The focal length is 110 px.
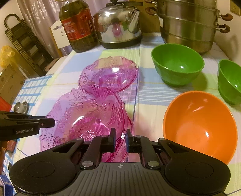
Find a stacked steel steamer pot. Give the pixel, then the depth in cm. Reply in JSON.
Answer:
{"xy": [188, 25], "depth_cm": 26.6}

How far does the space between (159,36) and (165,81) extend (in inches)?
14.81

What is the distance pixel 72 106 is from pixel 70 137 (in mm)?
62

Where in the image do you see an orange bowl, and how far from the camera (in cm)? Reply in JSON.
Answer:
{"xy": [200, 125], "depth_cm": 19.5}

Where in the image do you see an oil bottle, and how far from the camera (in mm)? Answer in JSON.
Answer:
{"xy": [78, 25], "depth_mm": 412}

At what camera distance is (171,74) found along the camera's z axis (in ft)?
0.772

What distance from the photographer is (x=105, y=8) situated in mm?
386

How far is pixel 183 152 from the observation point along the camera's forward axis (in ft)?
0.219

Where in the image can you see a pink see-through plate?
[84, 113]

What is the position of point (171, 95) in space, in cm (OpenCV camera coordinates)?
(13.8, -2.2, 27.7)

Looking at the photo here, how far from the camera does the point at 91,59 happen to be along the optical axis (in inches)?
18.41

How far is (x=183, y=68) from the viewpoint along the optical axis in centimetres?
30.0

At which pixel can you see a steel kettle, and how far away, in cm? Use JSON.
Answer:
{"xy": [119, 25], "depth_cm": 39.7}

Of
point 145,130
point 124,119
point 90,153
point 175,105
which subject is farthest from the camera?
point 145,130

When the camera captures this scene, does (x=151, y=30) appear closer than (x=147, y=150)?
No

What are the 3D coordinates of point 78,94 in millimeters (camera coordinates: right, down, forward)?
(-82, -20, 216)

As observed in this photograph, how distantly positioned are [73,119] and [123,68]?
0.777 feet

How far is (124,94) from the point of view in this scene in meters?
0.315

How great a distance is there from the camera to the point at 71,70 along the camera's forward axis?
1.473ft

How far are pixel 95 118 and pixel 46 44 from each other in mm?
2282

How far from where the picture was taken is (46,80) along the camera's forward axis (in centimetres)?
100.6

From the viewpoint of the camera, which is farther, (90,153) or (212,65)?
(212,65)
